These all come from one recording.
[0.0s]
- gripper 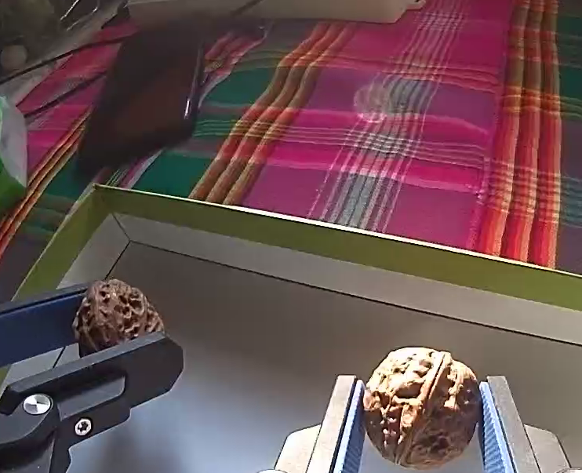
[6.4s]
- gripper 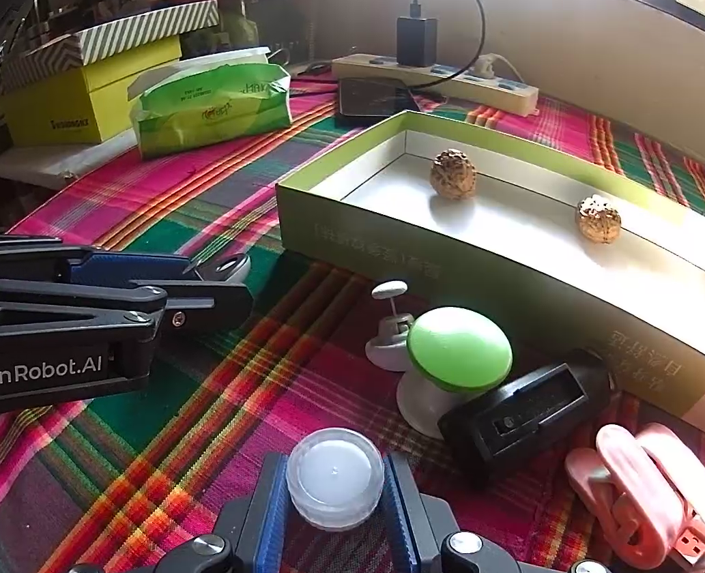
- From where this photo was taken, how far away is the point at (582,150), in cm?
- Depth: 35.6 centimetres.
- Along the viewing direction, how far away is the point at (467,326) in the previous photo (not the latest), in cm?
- Looks like 14.5 centimetres.
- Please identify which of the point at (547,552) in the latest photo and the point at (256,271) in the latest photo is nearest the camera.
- I'd say the point at (547,552) in the latest photo.
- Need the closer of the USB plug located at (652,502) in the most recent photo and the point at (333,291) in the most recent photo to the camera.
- It looks like the USB plug located at (652,502) in the most recent photo is nearer.
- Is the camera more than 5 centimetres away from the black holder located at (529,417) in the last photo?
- yes
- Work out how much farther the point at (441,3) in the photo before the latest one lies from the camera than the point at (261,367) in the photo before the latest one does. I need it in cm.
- About 14.9 centimetres.
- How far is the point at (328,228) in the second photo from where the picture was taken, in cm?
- 18.5 centimetres or so.
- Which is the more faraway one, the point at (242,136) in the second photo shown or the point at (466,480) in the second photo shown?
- Probably the point at (242,136) in the second photo shown.
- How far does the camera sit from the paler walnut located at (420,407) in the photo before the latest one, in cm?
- Roughly 10.0 centimetres.
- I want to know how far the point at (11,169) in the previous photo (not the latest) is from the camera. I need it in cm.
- 25.6 centimetres, roughly.
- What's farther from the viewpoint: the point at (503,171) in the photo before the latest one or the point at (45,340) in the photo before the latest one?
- It would be the point at (503,171) in the photo before the latest one.
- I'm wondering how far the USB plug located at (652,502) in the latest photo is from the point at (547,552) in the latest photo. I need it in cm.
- They're about 3.6 centimetres apart.
